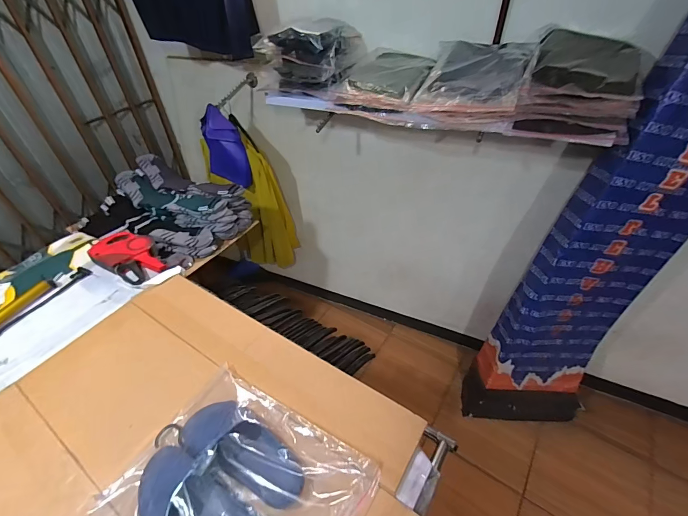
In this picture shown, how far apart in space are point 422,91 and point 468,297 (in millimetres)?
996

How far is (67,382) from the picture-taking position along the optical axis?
0.685 m

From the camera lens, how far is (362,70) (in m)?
1.215

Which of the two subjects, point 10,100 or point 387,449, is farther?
point 10,100

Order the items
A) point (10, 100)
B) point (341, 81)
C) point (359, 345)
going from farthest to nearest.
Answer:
point (10, 100), point (341, 81), point (359, 345)

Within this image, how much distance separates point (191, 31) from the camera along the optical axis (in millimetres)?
1225

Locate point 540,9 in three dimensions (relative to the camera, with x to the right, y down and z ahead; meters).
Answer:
(0.608, -0.769, 1.042)

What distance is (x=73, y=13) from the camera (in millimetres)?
1550

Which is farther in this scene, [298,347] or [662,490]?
[662,490]

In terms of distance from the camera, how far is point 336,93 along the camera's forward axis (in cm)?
116.8

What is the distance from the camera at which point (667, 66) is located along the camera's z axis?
2.813 feet

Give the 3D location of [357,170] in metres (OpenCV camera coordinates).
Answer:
(0.066, -0.423, 1.634)

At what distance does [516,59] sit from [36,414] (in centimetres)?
149.7

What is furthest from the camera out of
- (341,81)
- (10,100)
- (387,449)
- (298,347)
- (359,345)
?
(10,100)

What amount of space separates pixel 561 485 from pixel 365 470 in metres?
1.295

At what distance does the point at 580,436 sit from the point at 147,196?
201.2cm

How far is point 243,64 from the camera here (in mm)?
1561

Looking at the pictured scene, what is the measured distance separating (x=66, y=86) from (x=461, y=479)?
2497 mm

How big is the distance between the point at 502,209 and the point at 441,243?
32.8 cm

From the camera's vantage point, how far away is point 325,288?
1982 millimetres

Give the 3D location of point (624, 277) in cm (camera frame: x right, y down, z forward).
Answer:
(95.7, 6.7, 115.1)

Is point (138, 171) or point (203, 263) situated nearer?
point (203, 263)

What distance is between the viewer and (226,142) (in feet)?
4.654
